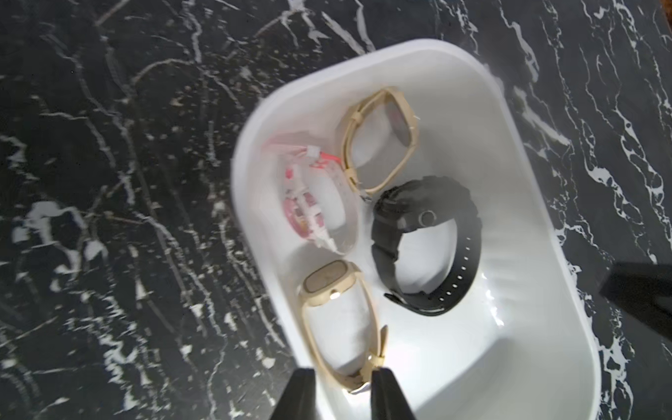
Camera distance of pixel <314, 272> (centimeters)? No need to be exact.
22 centimeters
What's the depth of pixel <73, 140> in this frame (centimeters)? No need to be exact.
19 centimeters
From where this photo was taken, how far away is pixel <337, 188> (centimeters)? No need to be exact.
21 centimeters
